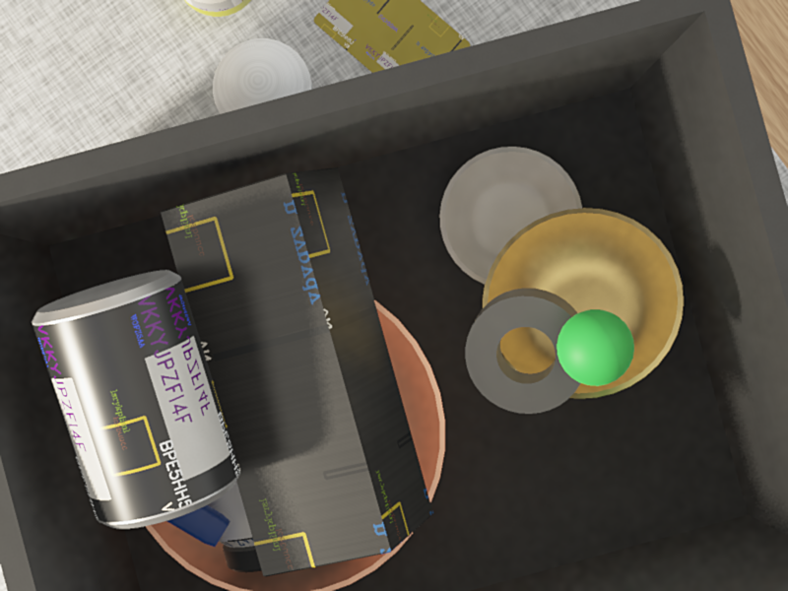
Tell me the distance from the camera to the bowl @ (592, 278).
In this image, the depth of the bowl @ (592, 278) is roughly 0.845 m.
How far does the camera sit from point (504, 109)?
From the viewpoint of this photo, point (504, 109) is 0.839 m away.
For the log: distance between the ball @ (258, 74) and the bowl @ (592, 278)?
The actual distance between the ball @ (258, 74) and the bowl @ (592, 278) is close to 0.229 m.
How far back from the lens is point (671, 183)?
In this image, the depth of point (671, 183) is roughly 0.853 m.
Give me the depth of the ball @ (258, 74).
The ball @ (258, 74) sits 0.840 m from the camera.
